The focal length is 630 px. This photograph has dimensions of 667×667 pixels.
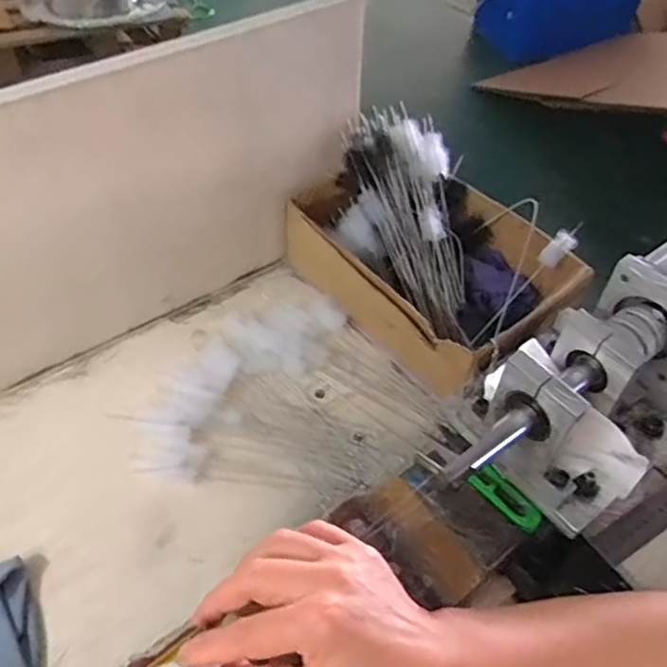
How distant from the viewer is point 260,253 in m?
0.736

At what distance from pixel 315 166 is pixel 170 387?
28.6cm

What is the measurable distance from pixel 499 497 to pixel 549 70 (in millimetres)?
2056

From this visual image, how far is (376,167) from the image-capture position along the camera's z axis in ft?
2.241

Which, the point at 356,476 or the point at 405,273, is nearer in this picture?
the point at 356,476

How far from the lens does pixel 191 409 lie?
58.9cm

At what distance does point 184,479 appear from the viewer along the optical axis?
55.8cm

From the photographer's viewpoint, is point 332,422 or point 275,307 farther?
point 275,307

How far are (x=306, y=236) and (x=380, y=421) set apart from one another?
213mm

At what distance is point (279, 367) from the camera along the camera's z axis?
644 mm

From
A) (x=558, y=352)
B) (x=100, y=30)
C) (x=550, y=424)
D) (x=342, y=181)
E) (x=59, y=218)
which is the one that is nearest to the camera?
(x=550, y=424)

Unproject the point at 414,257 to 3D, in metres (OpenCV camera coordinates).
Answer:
(0.084, -0.080, 0.659)

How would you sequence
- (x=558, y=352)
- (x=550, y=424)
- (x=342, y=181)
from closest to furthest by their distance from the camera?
(x=550, y=424)
(x=558, y=352)
(x=342, y=181)

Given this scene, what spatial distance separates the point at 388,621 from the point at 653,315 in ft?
1.081

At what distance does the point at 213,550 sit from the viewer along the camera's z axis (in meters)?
0.528

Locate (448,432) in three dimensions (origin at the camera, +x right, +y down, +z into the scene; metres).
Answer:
(0.101, 0.087, 0.557)

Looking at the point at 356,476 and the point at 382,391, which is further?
the point at 382,391

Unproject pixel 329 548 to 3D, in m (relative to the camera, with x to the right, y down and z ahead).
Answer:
(-0.002, 0.116, 0.342)

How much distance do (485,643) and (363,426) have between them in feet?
0.994

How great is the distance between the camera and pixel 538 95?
2.194 metres

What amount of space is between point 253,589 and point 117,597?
0.748 feet

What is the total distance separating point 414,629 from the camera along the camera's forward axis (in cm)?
31.9

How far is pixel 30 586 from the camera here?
0.497 m
